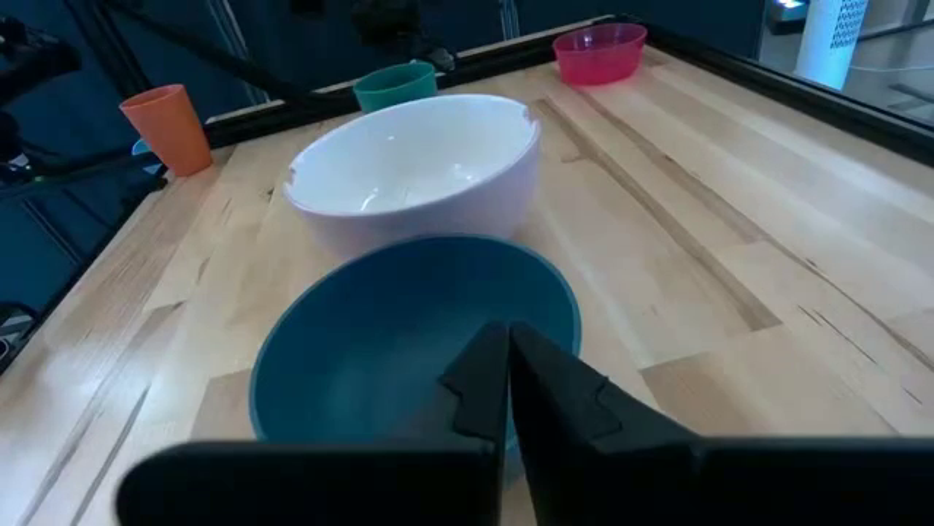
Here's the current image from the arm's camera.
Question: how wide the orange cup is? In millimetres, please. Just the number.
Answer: 68

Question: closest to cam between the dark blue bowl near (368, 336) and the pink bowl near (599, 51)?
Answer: dark blue bowl

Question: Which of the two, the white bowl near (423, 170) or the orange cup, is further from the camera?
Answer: orange cup

